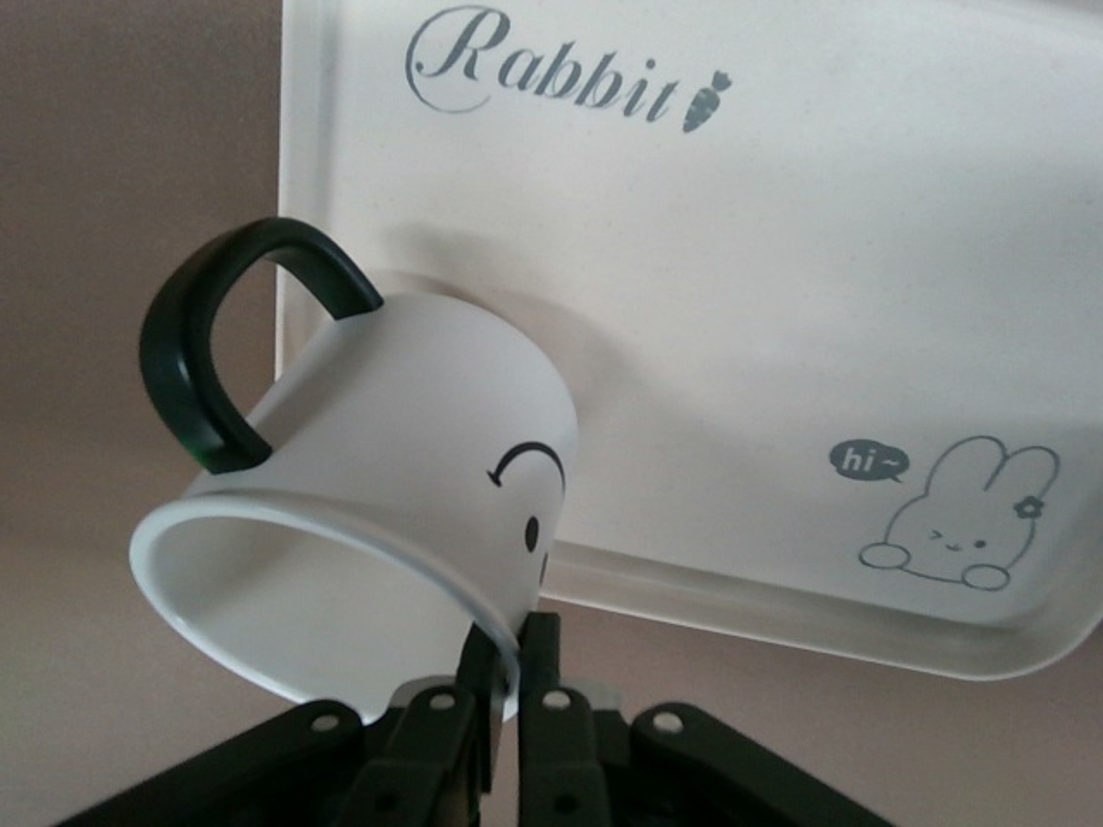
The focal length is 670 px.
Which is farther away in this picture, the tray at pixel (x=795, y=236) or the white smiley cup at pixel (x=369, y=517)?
The tray sits farther back.

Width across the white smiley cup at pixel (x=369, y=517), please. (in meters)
I'd estimate 0.088 meters.

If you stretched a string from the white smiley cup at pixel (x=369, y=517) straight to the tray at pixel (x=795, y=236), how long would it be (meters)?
Best guess: 0.147 meters.

